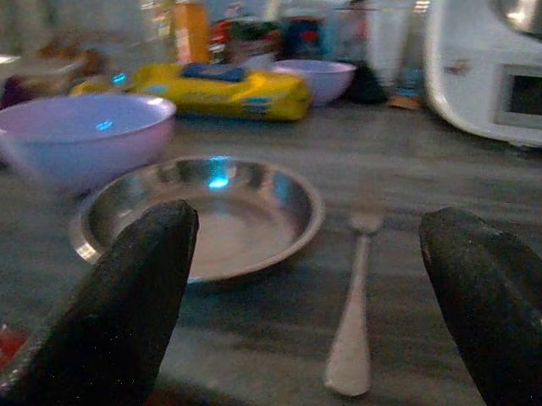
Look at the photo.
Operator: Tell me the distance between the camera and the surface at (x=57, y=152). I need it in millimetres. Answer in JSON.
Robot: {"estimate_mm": 227}
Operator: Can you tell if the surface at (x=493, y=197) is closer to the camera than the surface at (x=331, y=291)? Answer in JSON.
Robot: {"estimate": false}
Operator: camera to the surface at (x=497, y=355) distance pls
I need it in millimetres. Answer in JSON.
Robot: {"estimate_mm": 65}
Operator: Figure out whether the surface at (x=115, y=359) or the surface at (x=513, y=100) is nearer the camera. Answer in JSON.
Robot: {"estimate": "surface at (x=115, y=359)"}
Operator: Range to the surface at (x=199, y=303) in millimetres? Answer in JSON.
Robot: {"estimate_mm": 178}
